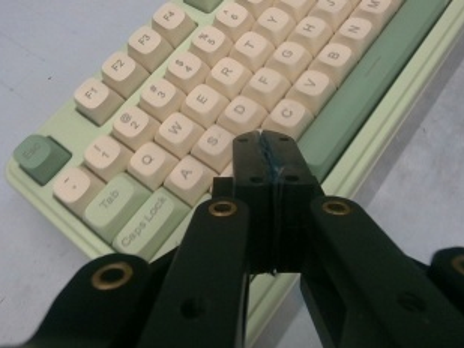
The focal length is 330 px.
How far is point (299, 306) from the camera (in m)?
0.14
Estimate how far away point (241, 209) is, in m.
0.08
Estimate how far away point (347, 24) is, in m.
0.16
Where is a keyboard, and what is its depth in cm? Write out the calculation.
Pixel: (171, 96)
Endpoints: (8, 179), (458, 34)
Apparent size = sqrt((458 - 8)^2 + (179 - 34)^2) = 473 px
True size: about 22.9 cm
Depth = focal length * true size / apparent size = 330 * 22.9 / 473 = 16.0 cm
